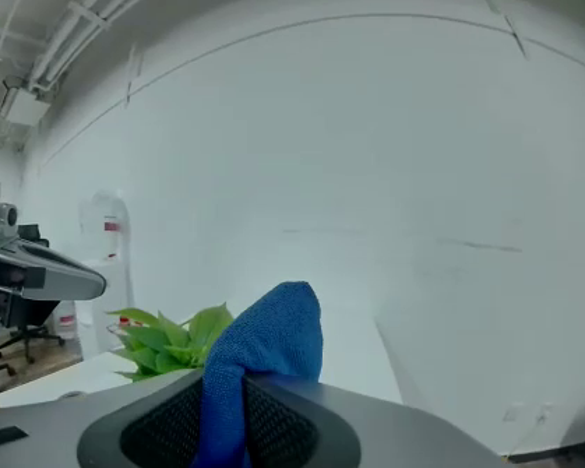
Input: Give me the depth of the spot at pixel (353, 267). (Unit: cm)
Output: 80.9 centimetres.
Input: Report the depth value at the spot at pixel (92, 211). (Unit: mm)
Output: I'd estimate 951 millimetres.
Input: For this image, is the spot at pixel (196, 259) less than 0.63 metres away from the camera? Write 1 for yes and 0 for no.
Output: 0
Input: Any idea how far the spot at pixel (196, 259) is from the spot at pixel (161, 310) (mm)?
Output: Somewhere around 436 millimetres.
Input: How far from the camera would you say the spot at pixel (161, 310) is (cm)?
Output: Around 103.1 centimetres.
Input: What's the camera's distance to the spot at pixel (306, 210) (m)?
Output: Around 0.864 metres.
